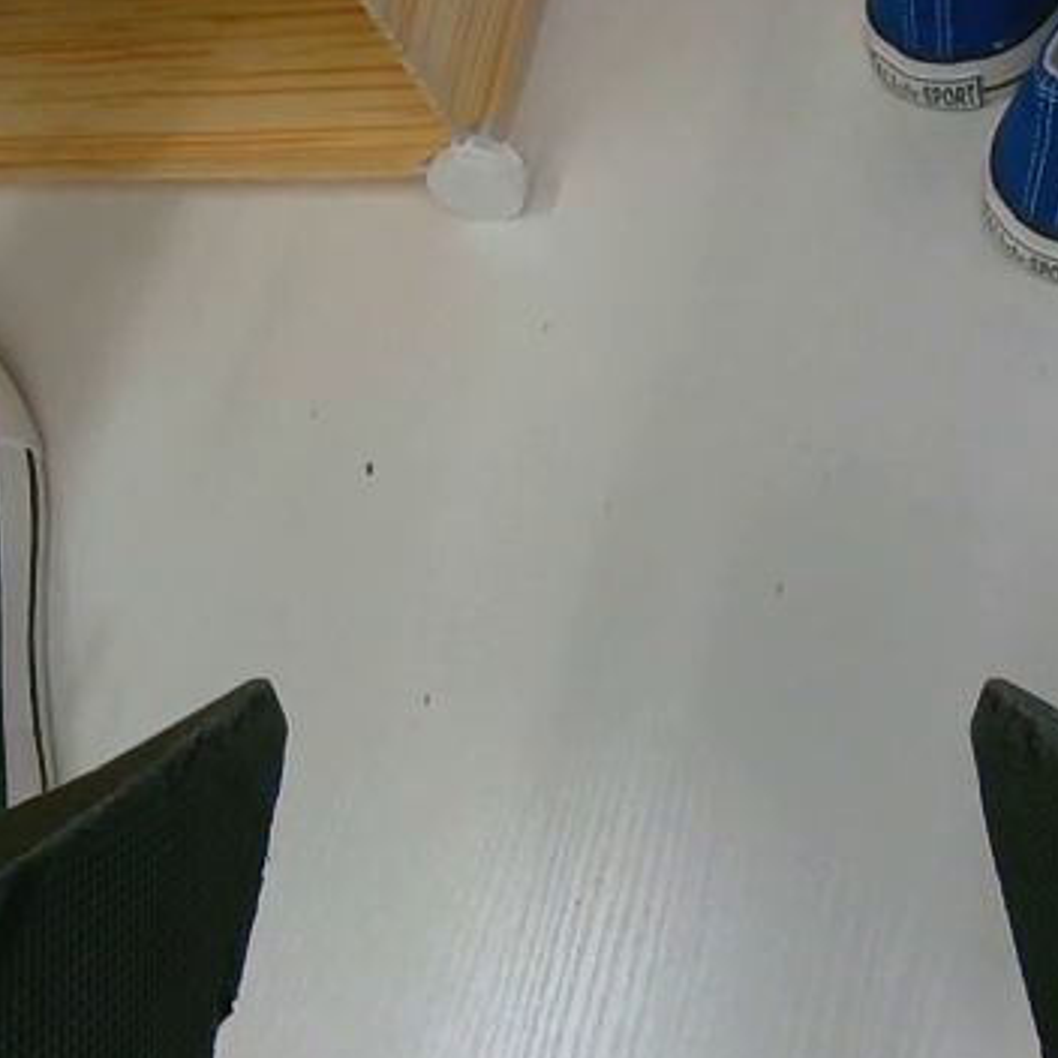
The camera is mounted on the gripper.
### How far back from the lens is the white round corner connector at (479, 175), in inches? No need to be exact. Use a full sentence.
The camera is separated from the white round corner connector at (479, 175) by 17 in.

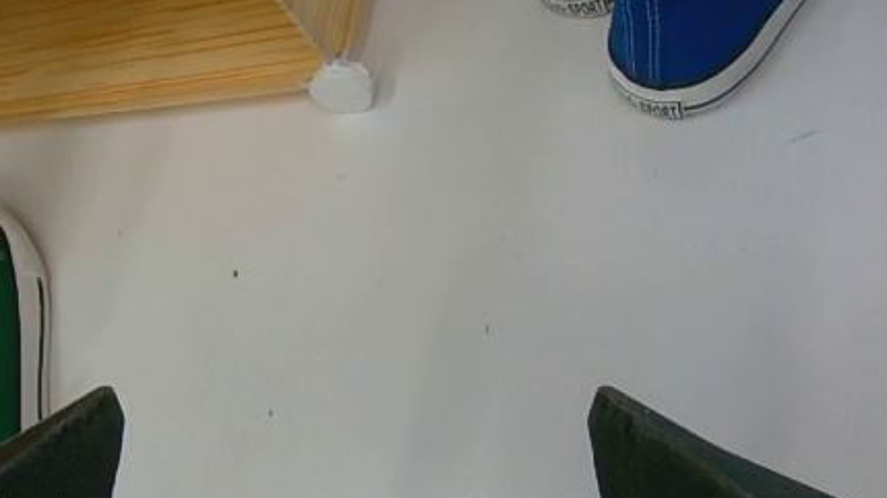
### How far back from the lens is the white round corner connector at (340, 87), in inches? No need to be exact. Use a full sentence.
The camera is separated from the white round corner connector at (340, 87) by 18 in.

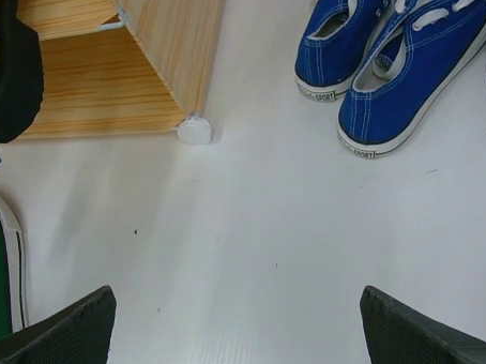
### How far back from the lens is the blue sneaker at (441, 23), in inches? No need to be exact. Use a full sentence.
The camera is separated from the blue sneaker at (441, 23) by 15 in.

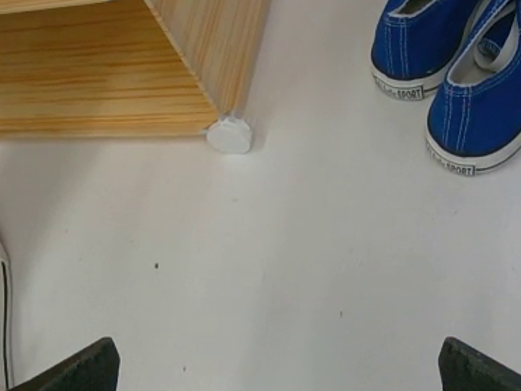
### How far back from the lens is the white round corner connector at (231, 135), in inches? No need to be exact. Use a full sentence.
The camera is separated from the white round corner connector at (231, 135) by 17 in.

